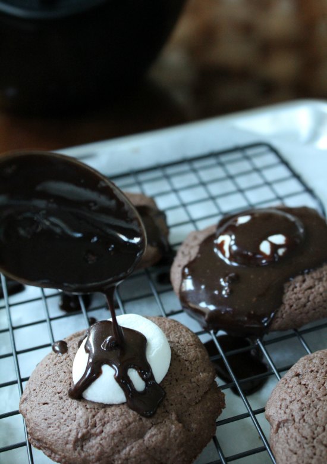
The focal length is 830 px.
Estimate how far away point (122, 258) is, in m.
0.282
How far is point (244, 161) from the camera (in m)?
0.426
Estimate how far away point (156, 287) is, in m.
0.359
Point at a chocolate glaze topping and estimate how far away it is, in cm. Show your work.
Pixel: (121, 366)
Opposite edges: (89, 329), (156, 410)
Size in pixels = √((156 - 89)² + (410 - 329)²) = 105 px
True size ≈ 3.6 cm
Depth = focal length × true size / size in pixels = 830 × 3.6 / 105 = 28.5 cm
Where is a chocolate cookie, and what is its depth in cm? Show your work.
Pixel: (151, 229)
Opposite edges: (141, 193), (159, 260)
Size in pixels = √((159 - 141)² + (260 - 193)²) = 69 px
True size ≈ 3.0 cm
Depth = focal length × true size / size in pixels = 830 × 3.0 / 69 = 36.1 cm
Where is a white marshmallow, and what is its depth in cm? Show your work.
Pixel: (107, 378)
Opposite edges: (83, 394), (164, 334)
Size in pixels = √((164 - 83)² + (394 - 334)²) = 101 px
True size ≈ 3.5 cm
Depth = focal length × true size / size in pixels = 830 × 3.5 / 101 = 28.8 cm
